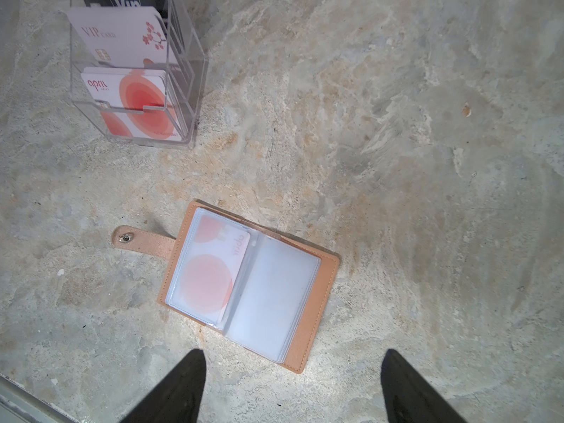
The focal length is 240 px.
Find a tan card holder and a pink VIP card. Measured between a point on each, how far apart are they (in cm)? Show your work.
Tan card holder: pixel (255, 291), depth ≈ 23.2 cm
Pink VIP card: pixel (123, 37), depth ≈ 21.0 cm
Gap in the image plane ≈ 24.4 cm
Depth gap = 23.2 - 21.0 = 2.2 cm
Straight-line distance = sqrt(gap in the image plane^2 + depth gap^2) = sqrt(24.4^2 + 2.2^2) = 24.5 cm
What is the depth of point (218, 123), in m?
0.255
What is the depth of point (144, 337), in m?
0.248
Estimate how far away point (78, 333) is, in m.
0.261
